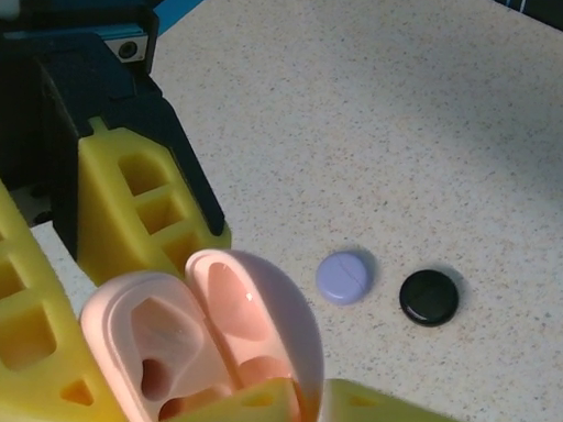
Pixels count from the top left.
1. Based on the photo, is the lavender round case at <344, 277> too wide to grip with fingers that open to 4 inches? Write 1 for yes and 0 for no.
0
2. To reach the pink charging case at <153, 341>, does the lavender round case at <344, 277> need to go left or right, judging by the image?
Left.
3. Compared to the black round case at <430, 296>, does the pink charging case at <153, 341> lie to the left or the right in this wrist-camera image?
Left.
4. Looking at the pink charging case at <153, 341>, would the lavender round case at <344, 277> have to come closer to the camera or go farther from it to end up there?
Closer.
5. For the black round case at <430, 296> to reach the pink charging case at <153, 341>, which depth direction relative to the camera is needed: farther or closer?
Closer.
